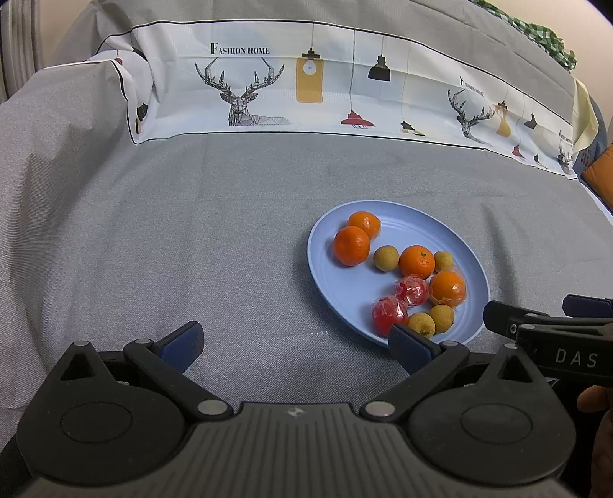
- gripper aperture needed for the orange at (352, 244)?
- 36 mm
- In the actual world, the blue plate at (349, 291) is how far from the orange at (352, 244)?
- 44 mm
